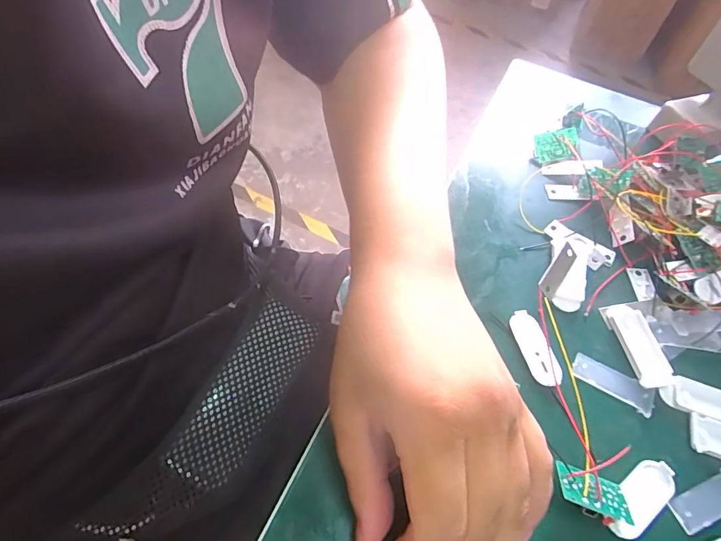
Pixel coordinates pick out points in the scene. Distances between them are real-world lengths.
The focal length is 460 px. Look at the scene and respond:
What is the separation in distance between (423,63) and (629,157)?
0.184 metres

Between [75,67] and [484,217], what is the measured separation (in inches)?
10.80

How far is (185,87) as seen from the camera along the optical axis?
214mm

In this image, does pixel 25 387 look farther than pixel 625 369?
No

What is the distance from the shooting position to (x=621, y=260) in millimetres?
337

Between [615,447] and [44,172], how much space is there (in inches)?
12.02

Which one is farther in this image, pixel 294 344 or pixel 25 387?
pixel 294 344

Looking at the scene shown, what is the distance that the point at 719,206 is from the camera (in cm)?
35.6

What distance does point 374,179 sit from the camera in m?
0.286

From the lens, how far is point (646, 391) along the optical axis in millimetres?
278

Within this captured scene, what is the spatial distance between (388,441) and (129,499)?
0.616 feet

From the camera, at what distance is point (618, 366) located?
289 millimetres

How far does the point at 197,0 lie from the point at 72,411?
21.0 cm

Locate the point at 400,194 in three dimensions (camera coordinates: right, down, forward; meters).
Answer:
(0.024, -0.045, 0.272)

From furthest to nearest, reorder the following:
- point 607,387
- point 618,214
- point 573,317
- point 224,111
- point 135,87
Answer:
point 618,214
point 573,317
point 607,387
point 224,111
point 135,87

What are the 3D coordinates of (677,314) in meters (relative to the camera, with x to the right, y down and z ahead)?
(0.214, 0.029, 0.309)

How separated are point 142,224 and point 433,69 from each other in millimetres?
240

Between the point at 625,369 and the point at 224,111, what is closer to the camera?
the point at 224,111

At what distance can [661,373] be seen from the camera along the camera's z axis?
280mm

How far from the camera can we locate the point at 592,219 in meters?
0.359

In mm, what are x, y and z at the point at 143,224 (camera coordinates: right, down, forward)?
(-102, -22, 218)

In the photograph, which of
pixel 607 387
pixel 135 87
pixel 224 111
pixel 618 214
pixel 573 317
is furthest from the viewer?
pixel 618 214

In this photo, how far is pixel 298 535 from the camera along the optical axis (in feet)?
0.750
